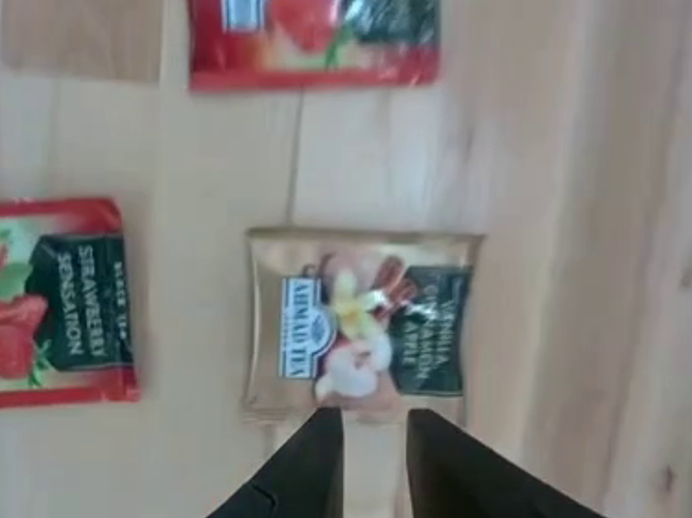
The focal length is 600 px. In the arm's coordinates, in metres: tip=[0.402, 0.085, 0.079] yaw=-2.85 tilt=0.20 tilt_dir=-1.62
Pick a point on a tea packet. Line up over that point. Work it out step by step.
Tea packet: pixel (362, 294)
Where the gripper would land: (331, 337)
Gap right in the picture ≈ 0.011 m
Gap up in the picture ≈ 0.015 m
Picture right, in the arm's axes = (cos(yaw), sin(yaw)) = (cos(-2.85), sin(-2.85)) = (-0.958, -0.287)
Picture up, in the arm's axes = (-sin(yaw), cos(yaw)) = (0.287, -0.958)
Move = gap right * picture right + gap up * picture up = 0.011 * (-0.958, -0.287) + 0.015 * (0.287, -0.958) = (-0.006, -0.018) m
Target = tip + move = (0.402, 0.085) + (-0.006, -0.018) = (0.396, 0.067) m
Distance to move = sqrt((-0.006)^2 + (-0.018)^2) = 0.019 m
Already lined up (within 0.02 m)? 0.019 < 0.02, so yes
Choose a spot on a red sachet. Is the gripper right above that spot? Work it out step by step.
Red sachet: pixel (2, 275)
Where the gripper would land: (331, 337)
Gap right in the picture ≈ -0.101 m
Gap up in the picture ≈ 0.022 m
Picture right, in the arm's axes = (cos(yaw), sin(yaw)) = (cos(-2.85), sin(-2.85)) = (-0.958, -0.287)
Picture up, in the arm's axes = (-sin(yaw), cos(yaw)) = (0.287, -0.958)
Move = gap right * picture right + gap up * picture up = -0.101 * (-0.958, -0.287) + 0.022 * (0.287, -0.958) = (0.103, 0.008) m
Target = tip + move = (0.402, 0.085) + (0.103, 0.008) = (0.505, 0.093) m
Distance to move = sqrt(0.103^2 + 0.008^2) = 0.103 m
Lined up (within 0.02 m)? 0.103 >= 0.02, so no
